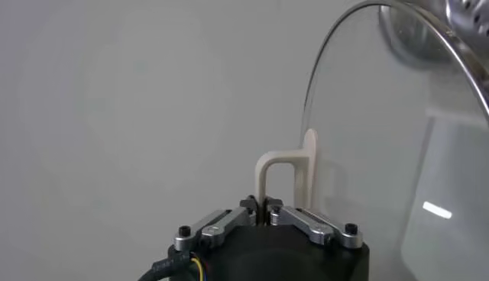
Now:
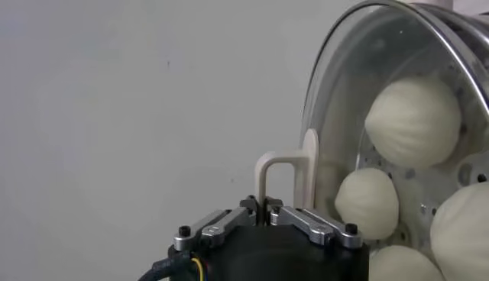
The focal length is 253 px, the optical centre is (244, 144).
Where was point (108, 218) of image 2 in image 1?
[142, 44]
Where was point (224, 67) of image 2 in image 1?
out of view
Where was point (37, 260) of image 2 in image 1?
[74, 88]
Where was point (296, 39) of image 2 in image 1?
out of view
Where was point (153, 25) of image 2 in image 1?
out of view
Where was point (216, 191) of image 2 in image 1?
[261, 15]
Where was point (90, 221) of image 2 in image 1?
[124, 48]
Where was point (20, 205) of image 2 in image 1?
[52, 28]
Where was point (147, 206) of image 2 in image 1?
[184, 31]
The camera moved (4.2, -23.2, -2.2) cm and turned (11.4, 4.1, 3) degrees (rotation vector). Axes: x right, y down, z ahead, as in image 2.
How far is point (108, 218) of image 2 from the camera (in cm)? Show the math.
In image 1: (142, 44)
Lens distortion: small
With the camera's turn undone = (142, 44) rotated by (-11.4, -4.1, -3) degrees = (123, 102)
Disparity in y = 102 - 218 = -116 px
Pixels from centre = 102 - 144 = -42 px
Depth = (focal length * move down - pixels from centre * move ahead) / disparity = (253 * (-23.2) - (-42) * (-2.2)) / (-116) = (-5869.6 - 92.4) / (-116) = -5962 / (-116) = 51.4 cm
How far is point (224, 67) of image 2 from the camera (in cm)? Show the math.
In image 1: out of view, so can't triangulate
Depth: about 48.5 cm
